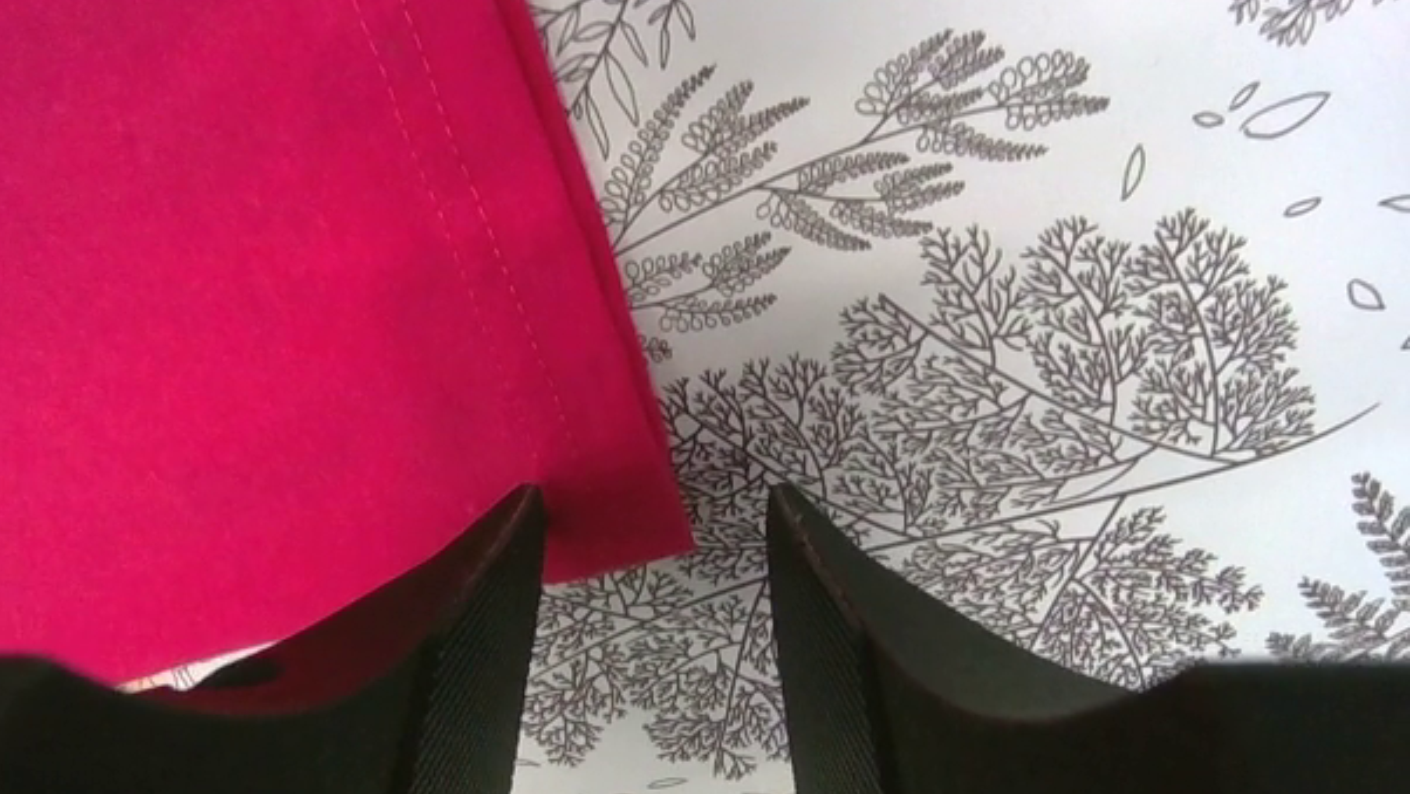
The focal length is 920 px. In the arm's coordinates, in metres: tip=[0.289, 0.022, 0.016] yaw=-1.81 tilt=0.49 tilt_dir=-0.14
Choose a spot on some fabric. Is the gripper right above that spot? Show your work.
Fabric: pixel (268, 293)
Where the gripper would land: (654, 491)
Error right in the image ≈ -0.061 m
Error up in the image ≈ 0.035 m
Image right, in the arm's axes = (cos(yaw), sin(yaw)) = (cos(-1.81), sin(-1.81)) = (-0.237, -0.972)
Image up, in the arm's axes = (-sin(yaw), cos(yaw)) = (0.972, -0.237)
Move = error right * image right + error up * image up = -0.061 * (-0.237, -0.972) + 0.035 * (0.972, -0.237) = (0.048, 0.051) m
Goal = tip + move = (0.289, 0.022) + (0.048, 0.051) = (0.337, 0.073) m
Distance to move = sqrt(0.048^2 + 0.051^2) = 0.070 m
Lined up (within 0.02 m)? 0.070 >= 0.02, so no
